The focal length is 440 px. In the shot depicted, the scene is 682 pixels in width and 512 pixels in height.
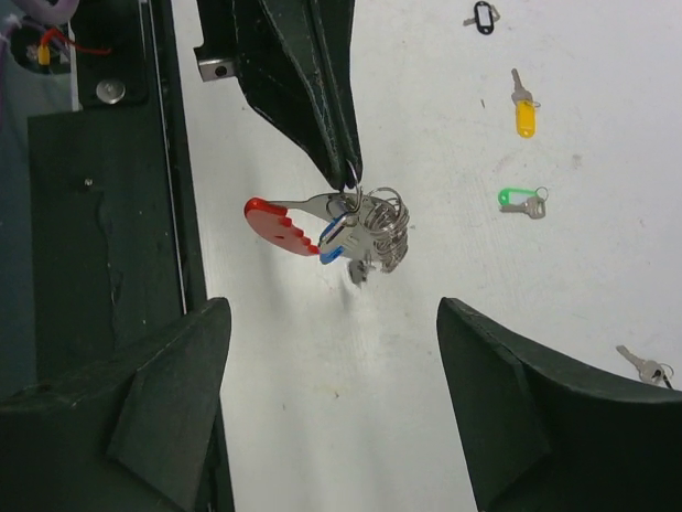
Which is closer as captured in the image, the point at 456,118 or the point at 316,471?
the point at 316,471

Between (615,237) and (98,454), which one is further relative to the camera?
(615,237)

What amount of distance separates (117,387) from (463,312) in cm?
8.9

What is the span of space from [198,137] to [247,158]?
58 millimetres

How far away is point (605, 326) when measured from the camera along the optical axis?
1.515 ft

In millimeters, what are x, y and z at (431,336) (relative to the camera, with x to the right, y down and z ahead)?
(91, 81, 439)

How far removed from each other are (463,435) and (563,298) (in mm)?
402

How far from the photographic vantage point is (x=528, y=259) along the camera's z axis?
1.548 feet

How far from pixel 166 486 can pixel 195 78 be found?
0.483m

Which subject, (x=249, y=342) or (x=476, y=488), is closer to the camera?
(x=476, y=488)

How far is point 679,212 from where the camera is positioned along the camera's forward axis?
507 mm

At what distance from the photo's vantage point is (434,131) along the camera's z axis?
501 millimetres

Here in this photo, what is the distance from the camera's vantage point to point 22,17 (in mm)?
482

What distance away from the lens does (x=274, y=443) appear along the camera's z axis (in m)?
0.399

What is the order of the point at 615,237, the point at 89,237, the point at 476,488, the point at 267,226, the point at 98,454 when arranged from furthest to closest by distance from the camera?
the point at 615,237 → the point at 89,237 → the point at 267,226 → the point at 476,488 → the point at 98,454

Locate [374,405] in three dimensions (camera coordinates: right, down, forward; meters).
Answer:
(0.032, 0.143, 0.416)

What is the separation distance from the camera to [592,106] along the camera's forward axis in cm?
53.3

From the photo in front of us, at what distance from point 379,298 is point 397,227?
0.234 meters

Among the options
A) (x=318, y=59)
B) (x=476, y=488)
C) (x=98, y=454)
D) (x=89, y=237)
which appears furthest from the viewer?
(x=89, y=237)

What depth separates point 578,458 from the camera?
0.207 feet

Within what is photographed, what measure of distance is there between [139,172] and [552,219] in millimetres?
454

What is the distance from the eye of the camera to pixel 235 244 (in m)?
0.443

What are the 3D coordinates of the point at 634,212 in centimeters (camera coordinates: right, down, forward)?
(34.2, -5.1, 50.0)
